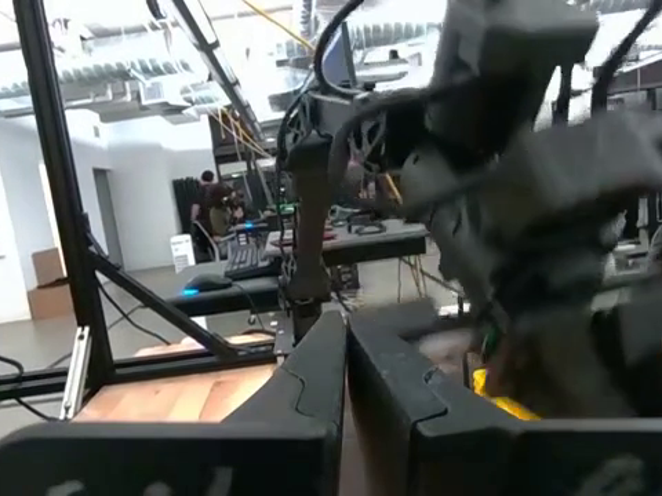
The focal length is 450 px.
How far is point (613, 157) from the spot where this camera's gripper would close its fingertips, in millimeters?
135

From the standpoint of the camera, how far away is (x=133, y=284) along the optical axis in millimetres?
707

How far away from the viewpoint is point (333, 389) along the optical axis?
66 millimetres

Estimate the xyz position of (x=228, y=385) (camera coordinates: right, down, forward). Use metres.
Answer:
(-0.157, 0.208, 0.669)

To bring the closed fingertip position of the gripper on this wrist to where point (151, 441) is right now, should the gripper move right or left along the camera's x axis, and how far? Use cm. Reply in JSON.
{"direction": "left", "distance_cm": 1.8}

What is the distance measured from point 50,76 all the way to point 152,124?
13.510 feet

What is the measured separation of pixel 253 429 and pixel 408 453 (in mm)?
32

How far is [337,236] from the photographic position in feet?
3.99

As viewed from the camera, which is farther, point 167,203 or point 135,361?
point 167,203

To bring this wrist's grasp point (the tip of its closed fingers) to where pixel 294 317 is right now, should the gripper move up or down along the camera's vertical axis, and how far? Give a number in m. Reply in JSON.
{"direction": "down", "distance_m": 0.100}

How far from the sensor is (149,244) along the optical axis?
440.6 cm

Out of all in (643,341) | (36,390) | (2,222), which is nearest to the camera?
(643,341)

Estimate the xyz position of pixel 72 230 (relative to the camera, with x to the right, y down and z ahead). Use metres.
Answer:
(-0.404, -0.027, 0.672)

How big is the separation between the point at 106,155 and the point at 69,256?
165.20 inches

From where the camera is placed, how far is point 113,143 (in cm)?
434.7

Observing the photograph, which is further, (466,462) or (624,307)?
(624,307)

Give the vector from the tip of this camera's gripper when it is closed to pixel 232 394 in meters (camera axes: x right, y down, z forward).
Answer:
(-0.147, 0.192, 0.525)

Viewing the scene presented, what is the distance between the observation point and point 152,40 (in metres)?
3.76

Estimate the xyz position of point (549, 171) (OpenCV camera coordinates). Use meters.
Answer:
(0.086, -0.030, 0.181)

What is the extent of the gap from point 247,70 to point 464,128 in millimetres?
4346

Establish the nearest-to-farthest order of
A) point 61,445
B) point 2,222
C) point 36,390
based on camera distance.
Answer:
point 61,445, point 36,390, point 2,222

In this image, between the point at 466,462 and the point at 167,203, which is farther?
the point at 167,203

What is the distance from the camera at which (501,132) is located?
0.24 meters

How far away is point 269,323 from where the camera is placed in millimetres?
1005

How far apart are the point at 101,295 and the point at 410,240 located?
2.355ft

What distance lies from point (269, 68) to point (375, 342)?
4.51 m

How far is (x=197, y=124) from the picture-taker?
448.4 centimetres
